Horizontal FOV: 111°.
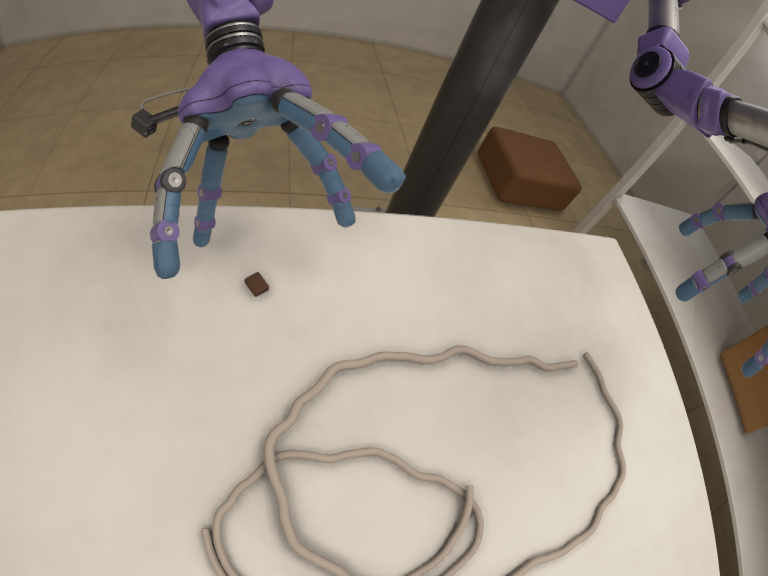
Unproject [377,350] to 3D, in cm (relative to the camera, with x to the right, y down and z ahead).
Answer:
(-0.9, 8.2, 51.6)

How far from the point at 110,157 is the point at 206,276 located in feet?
4.737

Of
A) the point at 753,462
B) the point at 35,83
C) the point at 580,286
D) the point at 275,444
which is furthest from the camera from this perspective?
the point at 35,83

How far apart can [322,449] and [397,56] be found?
9.278 feet

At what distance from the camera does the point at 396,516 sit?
1.342 ft

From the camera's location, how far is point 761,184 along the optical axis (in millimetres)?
1069

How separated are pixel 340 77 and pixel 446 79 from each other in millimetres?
1593

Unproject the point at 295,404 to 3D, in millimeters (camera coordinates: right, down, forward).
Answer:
(-101, 133, 432)

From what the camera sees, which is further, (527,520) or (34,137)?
(34,137)

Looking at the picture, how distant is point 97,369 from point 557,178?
2021mm

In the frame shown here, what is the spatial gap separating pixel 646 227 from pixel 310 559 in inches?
67.12

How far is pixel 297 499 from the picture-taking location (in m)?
0.390

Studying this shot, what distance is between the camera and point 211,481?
1.220ft

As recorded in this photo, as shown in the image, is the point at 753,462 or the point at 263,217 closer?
the point at 263,217

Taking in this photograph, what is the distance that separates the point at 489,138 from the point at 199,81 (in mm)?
1917

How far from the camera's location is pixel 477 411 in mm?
509

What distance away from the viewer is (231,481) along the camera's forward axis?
0.379m

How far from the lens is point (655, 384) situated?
63.5 cm

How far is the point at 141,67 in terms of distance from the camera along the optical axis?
69.96 inches

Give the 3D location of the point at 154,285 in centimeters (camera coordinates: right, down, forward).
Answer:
(-30.6, -0.3, 46.7)

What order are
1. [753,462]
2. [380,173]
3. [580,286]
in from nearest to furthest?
[380,173]
[580,286]
[753,462]

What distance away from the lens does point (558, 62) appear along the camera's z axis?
2.858m
